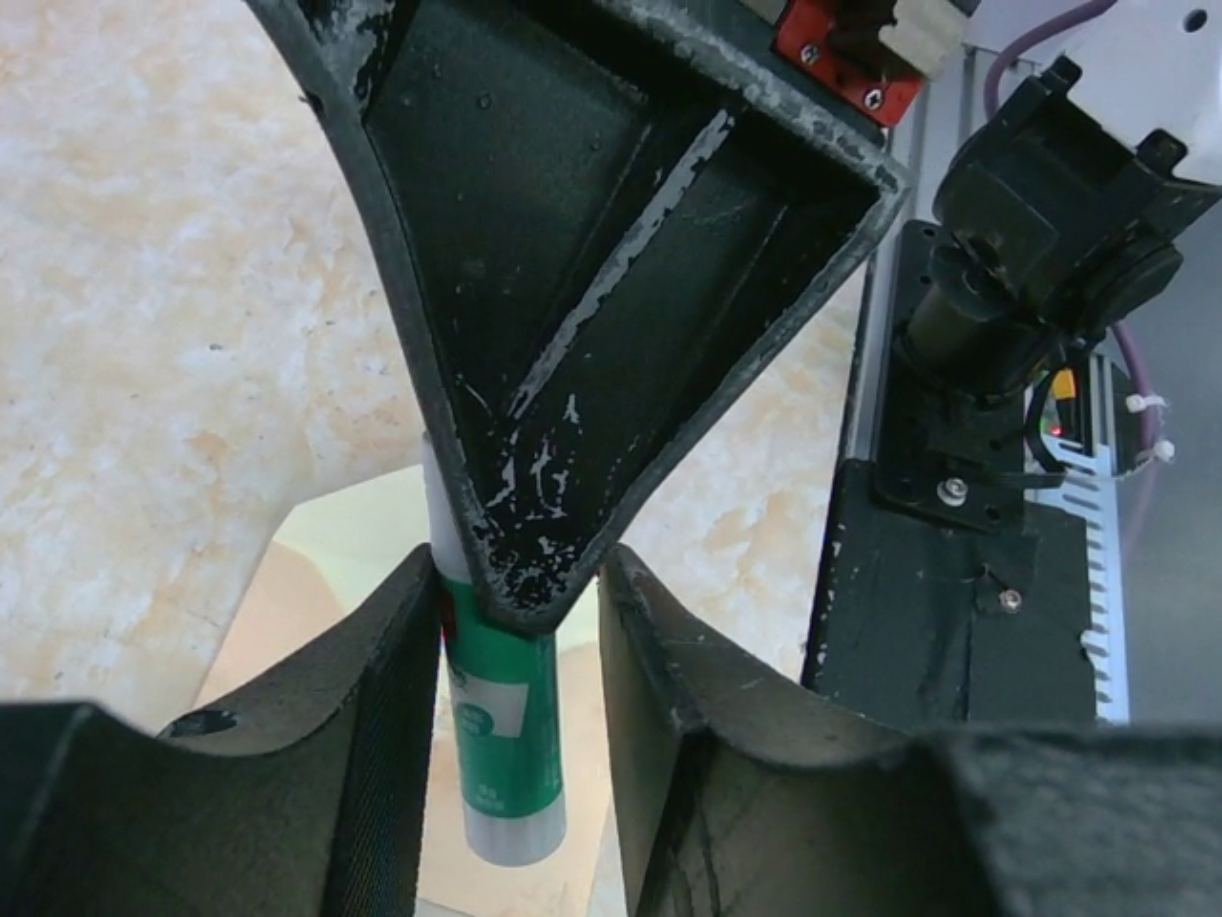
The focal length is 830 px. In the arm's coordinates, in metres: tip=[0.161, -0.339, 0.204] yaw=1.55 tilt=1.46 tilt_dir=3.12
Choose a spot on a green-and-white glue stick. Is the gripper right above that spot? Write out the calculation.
Green-and-white glue stick: at (499, 663)
Where the gripper would land: (521, 565)
Offset right in the image ≈ -0.004 m
Offset up in the image ≈ -0.020 m
Image right, in the arm's axes = (cos(yaw), sin(yaw)) = (cos(1.55), sin(1.55)) = (0.021, 1.000)
Image up, in the arm's axes = (-sin(yaw), cos(yaw)) = (-1.000, 0.021)
Move = offset right × image right + offset up × image up = -0.004 × (0.021, 1.000) + (-0.020) × (-1.000, 0.021) = (0.020, -0.004) m
Goal = tip + move = (0.161, -0.339) + (0.020, -0.004) = (0.181, -0.343) m
Length of the move = √(0.020² + (-0.004)²) = 0.02040 m
Lined up (within 0.02 m)? 0.02040 ≥ 0.02, so no
